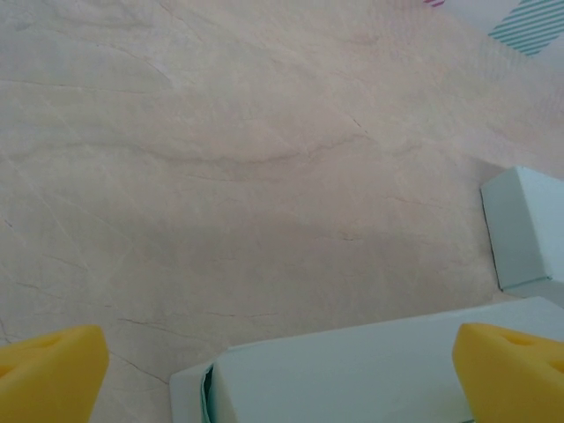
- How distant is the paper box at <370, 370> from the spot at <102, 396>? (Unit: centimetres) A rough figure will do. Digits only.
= 13
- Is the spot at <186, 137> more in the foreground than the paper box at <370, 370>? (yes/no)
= no
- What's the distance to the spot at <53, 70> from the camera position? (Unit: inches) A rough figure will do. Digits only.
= 9
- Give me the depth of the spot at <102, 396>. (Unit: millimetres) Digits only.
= 167
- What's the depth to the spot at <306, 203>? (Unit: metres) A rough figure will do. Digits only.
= 0.26
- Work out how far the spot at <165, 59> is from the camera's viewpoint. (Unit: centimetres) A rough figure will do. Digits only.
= 26
